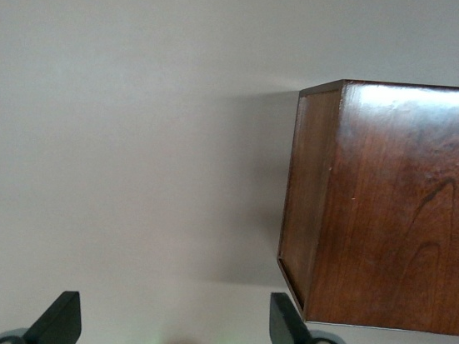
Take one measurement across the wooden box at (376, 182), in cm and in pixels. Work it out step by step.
True span ≈ 34.0 cm
Opposite edges: (366, 325), (384, 82)
Span in the image = √((384 − 366)² + (325 − 82)²) = 244 px
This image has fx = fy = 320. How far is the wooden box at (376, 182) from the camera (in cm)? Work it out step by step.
Depth = focal length × true span / span in the image = 320 × 34.0 / 244 = 44.6 cm
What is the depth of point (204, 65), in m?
0.60
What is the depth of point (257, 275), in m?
0.69
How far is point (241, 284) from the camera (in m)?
0.70
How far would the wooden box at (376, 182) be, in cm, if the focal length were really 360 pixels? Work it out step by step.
Depth = focal length × true span / span in the image = 360 × 34.0 / 244 = 50.2 cm
